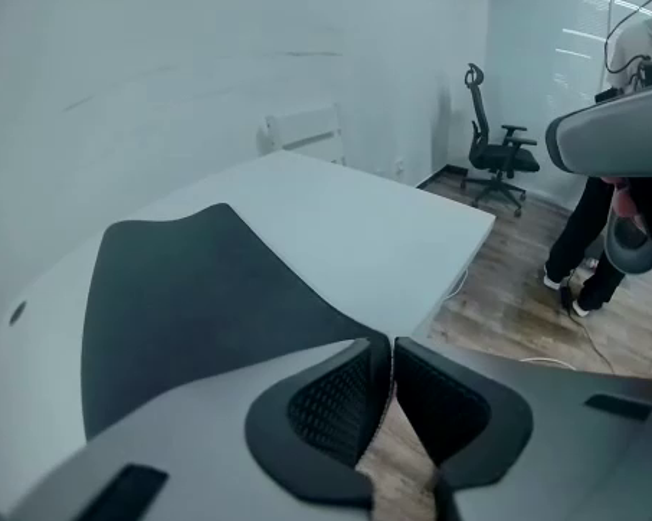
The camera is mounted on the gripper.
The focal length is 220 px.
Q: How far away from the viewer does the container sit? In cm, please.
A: I can't spot any container.
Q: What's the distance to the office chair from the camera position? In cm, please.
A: 130.7 cm
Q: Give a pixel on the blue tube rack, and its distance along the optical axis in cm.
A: This photo doesn't show any blue tube rack.
